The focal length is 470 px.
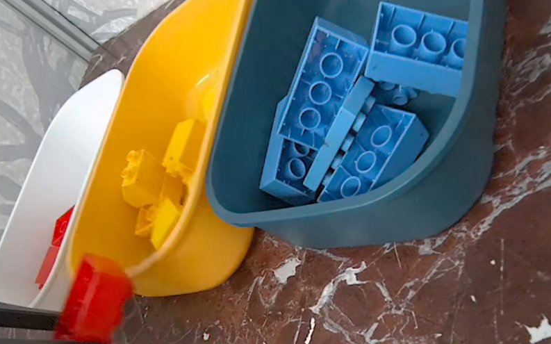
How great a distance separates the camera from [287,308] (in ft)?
0.94

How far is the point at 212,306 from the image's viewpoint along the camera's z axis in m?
0.33

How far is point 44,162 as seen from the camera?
1.801 feet

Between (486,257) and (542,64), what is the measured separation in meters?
0.10

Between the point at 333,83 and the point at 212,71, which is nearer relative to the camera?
the point at 333,83

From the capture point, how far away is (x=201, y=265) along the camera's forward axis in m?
0.30

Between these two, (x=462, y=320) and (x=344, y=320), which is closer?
(x=462, y=320)

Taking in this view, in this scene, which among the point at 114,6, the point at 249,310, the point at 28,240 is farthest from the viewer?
the point at 114,6

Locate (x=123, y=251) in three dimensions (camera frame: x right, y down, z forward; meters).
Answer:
(-0.133, 0.067, 0.414)

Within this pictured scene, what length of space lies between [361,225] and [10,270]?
1.402 ft

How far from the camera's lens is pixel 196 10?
42.6cm

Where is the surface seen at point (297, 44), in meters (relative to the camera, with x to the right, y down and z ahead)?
(0.017, -0.086, 0.369)

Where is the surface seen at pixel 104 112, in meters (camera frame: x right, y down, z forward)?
(-0.192, -0.059, 0.558)

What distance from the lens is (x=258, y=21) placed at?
346 millimetres

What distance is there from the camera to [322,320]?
0.27 metres

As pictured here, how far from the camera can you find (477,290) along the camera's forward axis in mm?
214

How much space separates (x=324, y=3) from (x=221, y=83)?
12.4 cm

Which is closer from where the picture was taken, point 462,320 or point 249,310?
point 462,320

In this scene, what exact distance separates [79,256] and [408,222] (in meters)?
0.28

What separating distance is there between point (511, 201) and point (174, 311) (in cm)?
25.4

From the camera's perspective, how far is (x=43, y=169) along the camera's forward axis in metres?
0.55

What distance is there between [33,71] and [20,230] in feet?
1.30

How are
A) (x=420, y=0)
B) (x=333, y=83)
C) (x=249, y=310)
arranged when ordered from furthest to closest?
(x=420, y=0) → (x=249, y=310) → (x=333, y=83)
